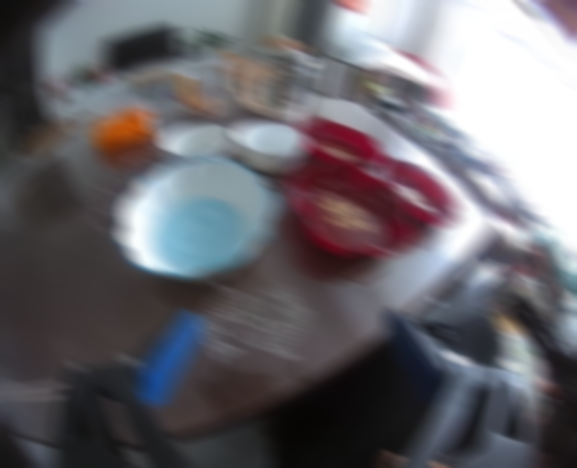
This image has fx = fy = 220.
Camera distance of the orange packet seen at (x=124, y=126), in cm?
Approximately 33.0 cm.

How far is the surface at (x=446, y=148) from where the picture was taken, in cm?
Approximately 77.6 cm.

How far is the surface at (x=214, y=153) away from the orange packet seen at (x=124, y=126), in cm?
Approximately 30.3 cm.

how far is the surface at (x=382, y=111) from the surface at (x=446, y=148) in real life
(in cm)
Approximately 35.0 cm.

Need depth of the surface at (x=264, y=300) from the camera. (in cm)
Approximately 22.9 cm.

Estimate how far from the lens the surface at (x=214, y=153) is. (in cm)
Approximately 27.4 cm.

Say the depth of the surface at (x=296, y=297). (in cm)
Approximately 23.8 cm.

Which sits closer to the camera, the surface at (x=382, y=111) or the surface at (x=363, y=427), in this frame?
The surface at (x=363, y=427).

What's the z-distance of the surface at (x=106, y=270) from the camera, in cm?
Approximately 20.5 cm.

